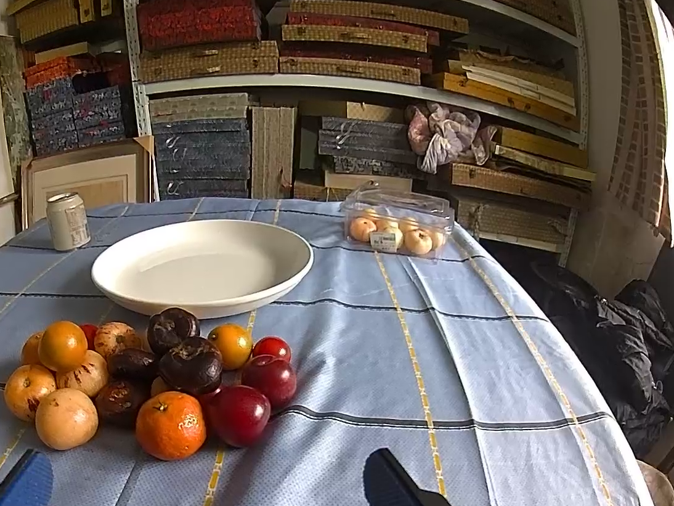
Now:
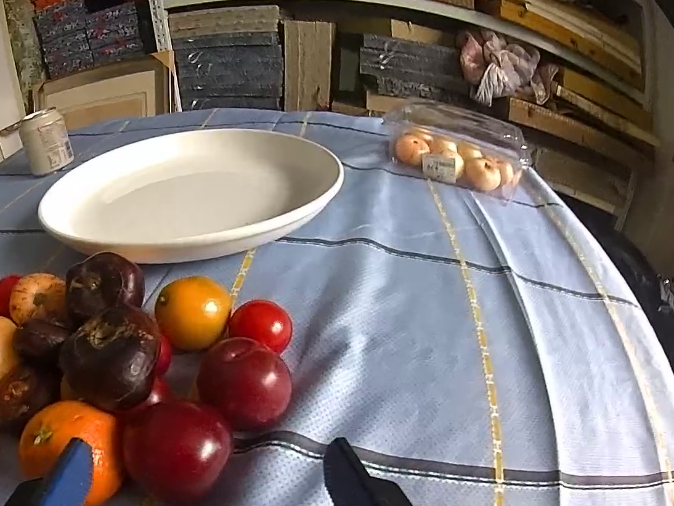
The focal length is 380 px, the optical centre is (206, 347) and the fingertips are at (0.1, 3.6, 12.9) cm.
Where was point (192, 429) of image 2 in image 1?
[249, 400]
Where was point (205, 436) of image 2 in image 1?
[257, 403]
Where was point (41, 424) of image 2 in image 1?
[158, 402]
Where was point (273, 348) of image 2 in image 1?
[284, 359]
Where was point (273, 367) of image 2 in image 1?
[287, 368]
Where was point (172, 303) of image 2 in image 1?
[220, 338]
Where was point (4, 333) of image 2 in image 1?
[99, 359]
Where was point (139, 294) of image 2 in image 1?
[198, 333]
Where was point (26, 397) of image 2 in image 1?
[127, 397]
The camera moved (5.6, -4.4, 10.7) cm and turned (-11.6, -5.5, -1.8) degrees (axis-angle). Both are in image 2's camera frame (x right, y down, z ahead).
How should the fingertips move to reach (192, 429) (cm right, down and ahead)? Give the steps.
Match in image 1: (249, 400)
Lens distortion: small
Corrected for the turn = (249, 400) rotated by (11.6, 5.5, 1.8) degrees = (286, 325)
Disparity in y = 325 - 429 = -104 px
Pixels from centre = 325 - 347 = -22 px
Depth = (focal length · move down - pixels from centre · move ahead) / disparity = (380 · (-4.4) - (-22) · 10.7) / (-104) = (-1672 - (-235.4)) / (-104) = -1436.6 / (-104) = 13.8 cm
Right of the camera = (x - centre x) · depth / focal length = (192 - 206) · 13.8 / 380 = -0.5 cm
Down from the camera = (y - centre y) · depth / focal length = (429 - 347) · 13.8 / 380 = 3.0 cm
From the fingertips = (right, down, depth) - fingertips = (-0.5, 3.0, 13.8) - (0.1, 3.6, 12.9) = (-0.6, -0.6, 0.9) cm
Would closing now pinch that exact spot? maybe
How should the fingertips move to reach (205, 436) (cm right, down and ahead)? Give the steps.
Match in image 1: (257, 403)
Lens distortion: small
Corrected for the turn = (257, 403) rotated by (11.6, 5.5, 1.8) degrees = (294, 328)
Disparity in y = 328 - 436 = -108 px
Pixels from centre = 328 - 347 = -19 px
Depth = (focal length · move down - pixels from centre · move ahead) / disparity = (380 · (-4.4) - (-19) · 10.7) / (-108) = (-1672 - (-203.3)) / (-108) = -1468.7 / (-108) = 13.6 cm
Right of the camera = (x - centre x) · depth / focal length = (205 - 206) · 13.6 / 380 = 0.0 cm
Down from the camera = (y - centre y) · depth / focal length = (436 - 347) · 13.6 / 380 = 3.2 cm
From the fingertips = (right, down, depth) - fingertips = (0.0, 3.2, 13.6) - (0.1, 3.6, 12.9) = (-0.1, -0.4, 0.7) cm
Would closing now pinch that exact spot? maybe
